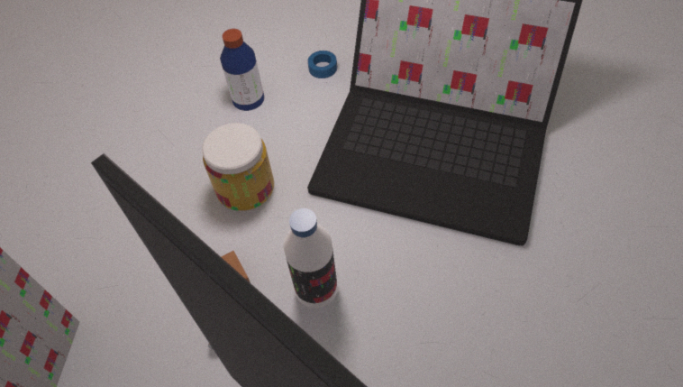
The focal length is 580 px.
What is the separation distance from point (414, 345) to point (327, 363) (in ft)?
1.73

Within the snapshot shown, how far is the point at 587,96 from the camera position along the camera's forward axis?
0.95 metres

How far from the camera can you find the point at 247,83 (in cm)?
92.8

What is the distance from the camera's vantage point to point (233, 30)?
88.6 centimetres

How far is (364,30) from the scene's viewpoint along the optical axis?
929 mm

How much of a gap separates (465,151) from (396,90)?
15.7 cm

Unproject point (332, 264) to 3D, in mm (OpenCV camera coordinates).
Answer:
(-10, 87, 712)

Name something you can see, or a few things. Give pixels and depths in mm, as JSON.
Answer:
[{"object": "bottle", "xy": [241, 71], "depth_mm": 905}, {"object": "laptop", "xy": [449, 102], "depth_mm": 933}, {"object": "jar", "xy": [238, 166], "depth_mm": 778}]

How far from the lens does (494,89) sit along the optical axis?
905 mm

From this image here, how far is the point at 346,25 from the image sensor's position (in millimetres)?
1087

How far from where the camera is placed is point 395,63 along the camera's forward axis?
935mm

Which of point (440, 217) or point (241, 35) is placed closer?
point (440, 217)

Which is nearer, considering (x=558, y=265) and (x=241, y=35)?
(x=558, y=265)

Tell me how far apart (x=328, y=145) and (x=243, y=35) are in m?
0.33

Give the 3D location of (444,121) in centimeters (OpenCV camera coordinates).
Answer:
(16.3, -11.4, 92.3)

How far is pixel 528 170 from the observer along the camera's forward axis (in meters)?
0.86

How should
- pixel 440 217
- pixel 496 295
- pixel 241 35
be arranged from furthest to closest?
pixel 241 35 > pixel 440 217 > pixel 496 295

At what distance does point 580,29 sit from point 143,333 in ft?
2.90
